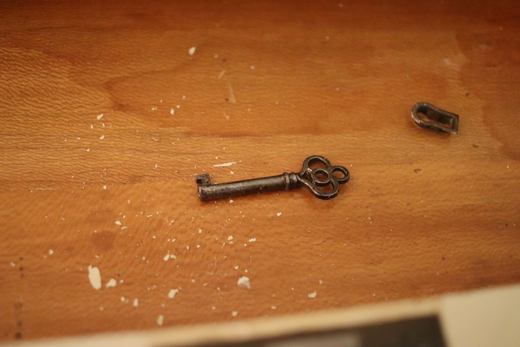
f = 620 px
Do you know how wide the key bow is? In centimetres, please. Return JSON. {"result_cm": 1.7}
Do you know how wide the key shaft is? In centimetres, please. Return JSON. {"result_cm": 0.5}
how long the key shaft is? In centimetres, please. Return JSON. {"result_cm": 3.5}
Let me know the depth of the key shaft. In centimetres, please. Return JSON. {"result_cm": 22.2}
